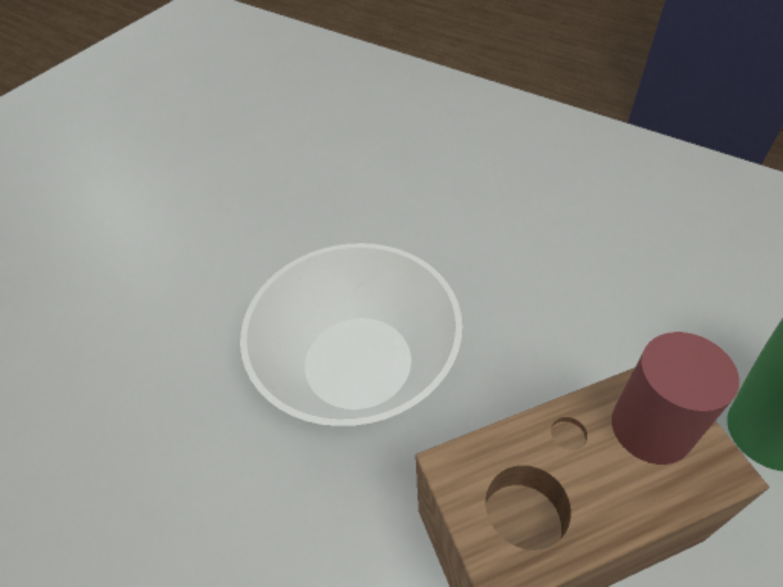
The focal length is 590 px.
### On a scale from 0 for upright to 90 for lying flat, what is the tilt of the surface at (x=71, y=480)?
about 90 deg

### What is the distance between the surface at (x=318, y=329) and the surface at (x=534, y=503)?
about 14.8 cm

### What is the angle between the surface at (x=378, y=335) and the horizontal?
about 0 deg

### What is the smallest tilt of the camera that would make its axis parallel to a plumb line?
about 39 deg

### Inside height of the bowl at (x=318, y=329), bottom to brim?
about 3.3 cm

